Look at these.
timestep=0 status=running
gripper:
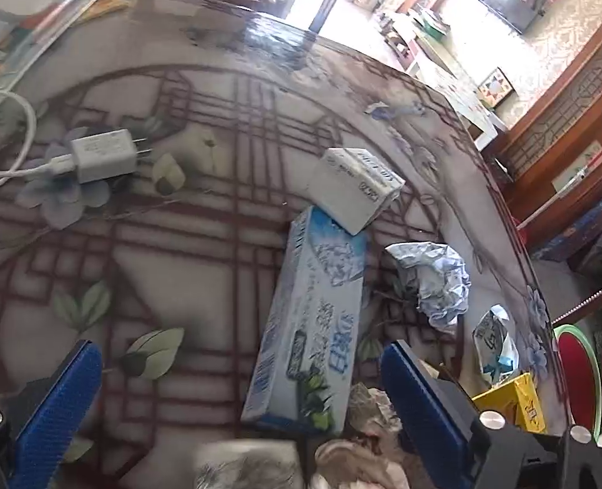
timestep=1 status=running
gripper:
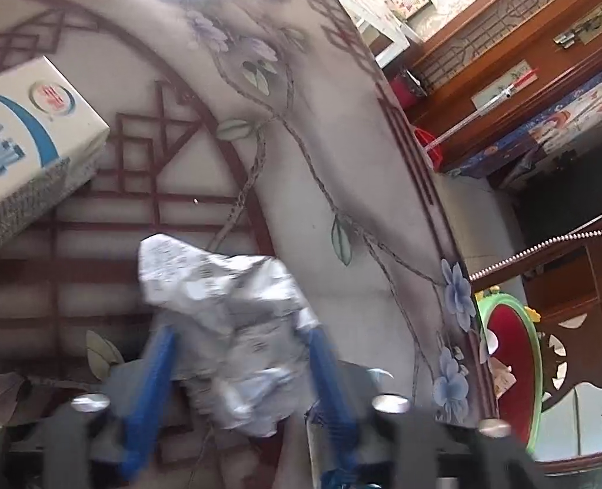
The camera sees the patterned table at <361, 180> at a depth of 27 cm.
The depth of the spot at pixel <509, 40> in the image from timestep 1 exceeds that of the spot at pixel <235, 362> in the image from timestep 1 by 159 cm.
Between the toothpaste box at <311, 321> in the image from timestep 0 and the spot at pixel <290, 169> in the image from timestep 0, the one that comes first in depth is the toothpaste box at <311, 321> in the image from timestep 0.
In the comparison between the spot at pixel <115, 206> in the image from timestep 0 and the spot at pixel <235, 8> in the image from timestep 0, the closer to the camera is the spot at pixel <115, 206> in the image from timestep 0.
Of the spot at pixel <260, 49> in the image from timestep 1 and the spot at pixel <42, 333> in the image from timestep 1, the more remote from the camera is the spot at pixel <260, 49> in the image from timestep 1.
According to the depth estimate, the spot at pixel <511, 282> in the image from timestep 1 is 258 cm from the camera.
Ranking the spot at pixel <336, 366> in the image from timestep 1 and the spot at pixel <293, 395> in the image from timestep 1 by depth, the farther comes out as the spot at pixel <293, 395> in the image from timestep 1.
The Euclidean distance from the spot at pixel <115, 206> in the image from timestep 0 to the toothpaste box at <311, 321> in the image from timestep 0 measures 15 cm.
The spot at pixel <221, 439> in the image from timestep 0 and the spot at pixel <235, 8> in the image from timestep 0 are 60 cm apart.
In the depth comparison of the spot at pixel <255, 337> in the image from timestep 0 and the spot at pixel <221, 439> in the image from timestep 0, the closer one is the spot at pixel <221, 439> in the image from timestep 0.
